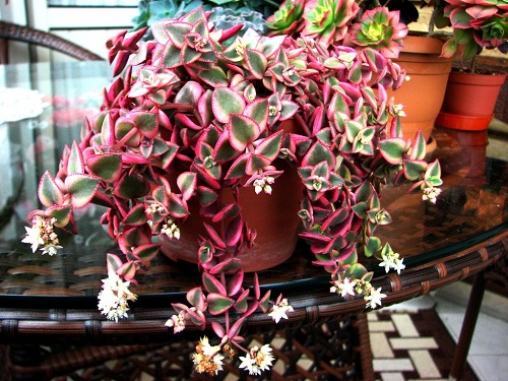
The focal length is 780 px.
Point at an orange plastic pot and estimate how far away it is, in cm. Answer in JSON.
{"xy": [422, 83], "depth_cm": 76.7}
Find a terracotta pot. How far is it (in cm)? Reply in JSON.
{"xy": [257, 217], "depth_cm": 55.5}
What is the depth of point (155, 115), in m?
0.491
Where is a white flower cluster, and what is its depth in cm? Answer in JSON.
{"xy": [115, 297], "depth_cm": 49.8}
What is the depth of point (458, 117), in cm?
95.2
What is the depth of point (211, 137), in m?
0.496
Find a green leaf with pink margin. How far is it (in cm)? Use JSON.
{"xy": [242, 131], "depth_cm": 48.2}
